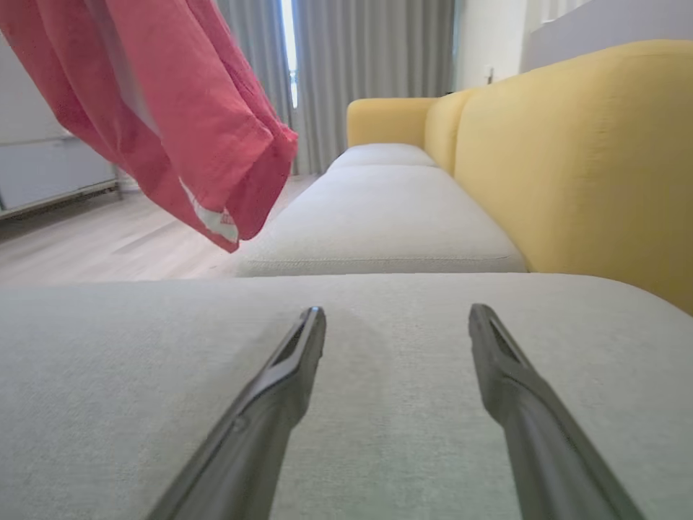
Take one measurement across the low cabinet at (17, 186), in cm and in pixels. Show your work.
True size ≈ 34.1 cm
Endpoints: (6, 145), (24, 210)
Size in pixels = √((24 - 6)² + (210 - 145)²) = 67 px
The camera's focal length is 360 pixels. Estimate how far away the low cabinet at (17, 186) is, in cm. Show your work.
Distance = focal length · true size / size in pixels = 360 · 34.1 / 67 = 183.2 cm
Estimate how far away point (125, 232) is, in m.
1.948
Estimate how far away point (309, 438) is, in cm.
22.8
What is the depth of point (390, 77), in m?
3.284
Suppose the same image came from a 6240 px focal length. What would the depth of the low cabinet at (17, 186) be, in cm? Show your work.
Distance = focal length · true size / size in pixels = 6240 · 34.1 / 67 = 3175.9 cm
